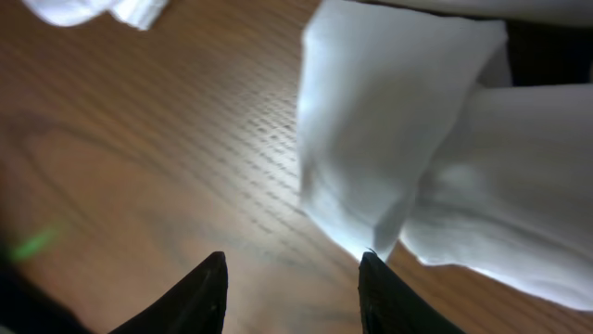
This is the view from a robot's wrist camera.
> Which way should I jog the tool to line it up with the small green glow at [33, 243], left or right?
Left.
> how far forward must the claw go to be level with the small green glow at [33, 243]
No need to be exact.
4 in.
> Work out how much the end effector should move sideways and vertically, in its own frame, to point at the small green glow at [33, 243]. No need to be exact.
8 in to the left / 3 in down.
